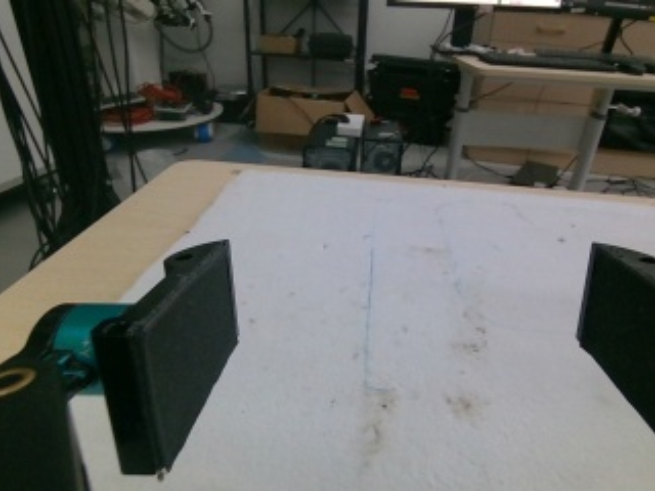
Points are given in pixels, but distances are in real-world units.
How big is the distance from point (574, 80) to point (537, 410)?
4.676ft

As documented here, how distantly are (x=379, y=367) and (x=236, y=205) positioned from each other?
20.8cm

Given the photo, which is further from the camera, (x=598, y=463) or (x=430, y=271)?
(x=430, y=271)

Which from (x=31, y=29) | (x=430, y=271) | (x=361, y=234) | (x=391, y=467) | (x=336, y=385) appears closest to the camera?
(x=391, y=467)

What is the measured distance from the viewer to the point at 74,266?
0.309 meters

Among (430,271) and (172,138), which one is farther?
(172,138)

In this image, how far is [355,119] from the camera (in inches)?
68.08

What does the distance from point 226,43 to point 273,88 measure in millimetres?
626

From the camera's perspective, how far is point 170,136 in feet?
8.941

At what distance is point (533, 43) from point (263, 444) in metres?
2.611

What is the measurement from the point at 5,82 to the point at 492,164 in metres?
2.318

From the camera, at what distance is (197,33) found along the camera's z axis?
2959mm

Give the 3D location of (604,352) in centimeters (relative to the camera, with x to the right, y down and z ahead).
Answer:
(5.9, 2.3, 9.0)

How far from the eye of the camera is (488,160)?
2602 mm

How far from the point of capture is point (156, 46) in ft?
9.220

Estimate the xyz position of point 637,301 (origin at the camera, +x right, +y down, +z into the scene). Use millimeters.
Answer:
(60, 11, 80)

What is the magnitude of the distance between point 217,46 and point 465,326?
10.580ft

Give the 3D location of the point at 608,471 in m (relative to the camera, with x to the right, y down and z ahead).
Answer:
(0.109, 0.088, 0.162)

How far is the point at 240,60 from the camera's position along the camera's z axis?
3.062 meters

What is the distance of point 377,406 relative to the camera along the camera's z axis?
190 millimetres

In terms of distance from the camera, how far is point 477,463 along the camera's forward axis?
0.545 ft

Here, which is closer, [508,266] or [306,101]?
[508,266]

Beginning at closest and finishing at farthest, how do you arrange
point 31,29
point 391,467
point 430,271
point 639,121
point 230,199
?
1. point 391,467
2. point 430,271
3. point 230,199
4. point 31,29
5. point 639,121
